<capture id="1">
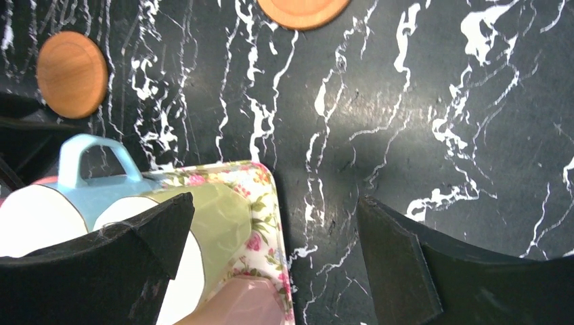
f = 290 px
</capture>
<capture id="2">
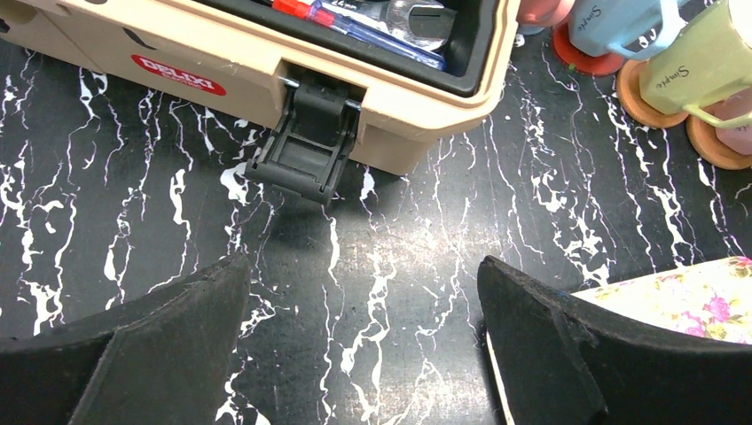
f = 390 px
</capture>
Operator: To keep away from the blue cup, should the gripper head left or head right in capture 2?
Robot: left
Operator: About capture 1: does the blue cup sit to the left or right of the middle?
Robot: left
